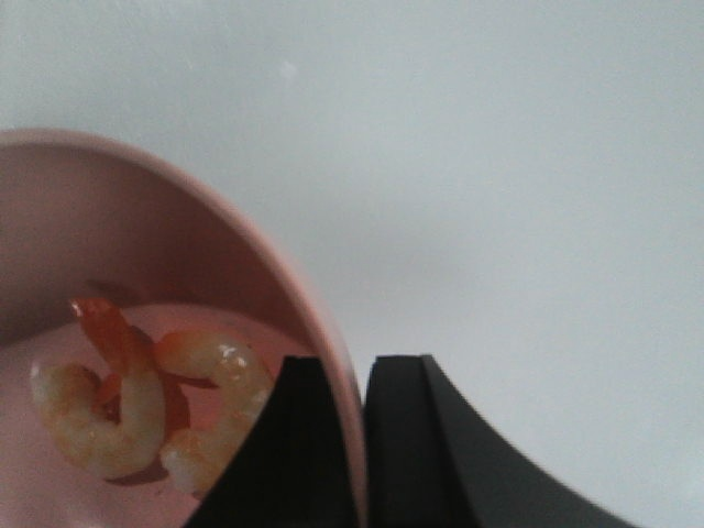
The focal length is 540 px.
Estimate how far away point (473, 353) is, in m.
0.208
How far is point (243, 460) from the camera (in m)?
0.076
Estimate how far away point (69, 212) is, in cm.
13.3
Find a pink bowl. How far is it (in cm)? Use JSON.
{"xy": [101, 219], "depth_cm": 13.6}
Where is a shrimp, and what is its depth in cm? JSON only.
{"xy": [113, 450], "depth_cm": 14.6}
